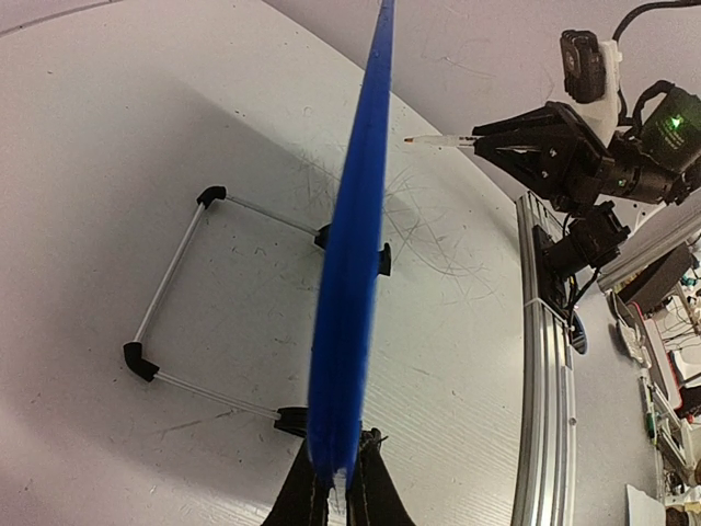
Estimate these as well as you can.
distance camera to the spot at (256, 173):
33cm
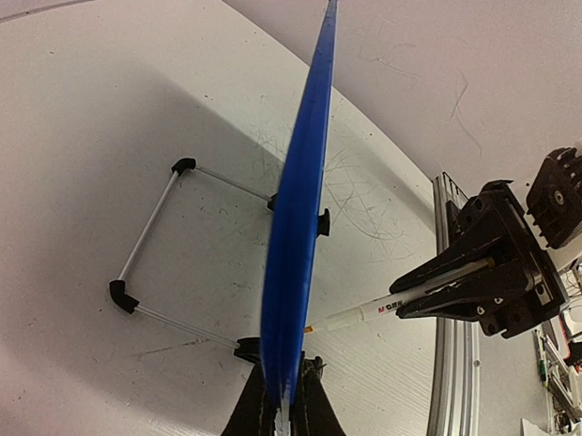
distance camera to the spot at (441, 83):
60cm
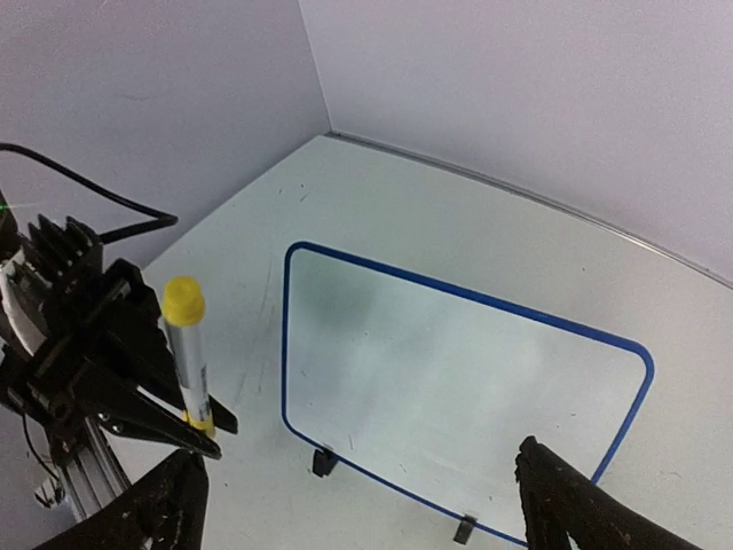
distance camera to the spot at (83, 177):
54cm
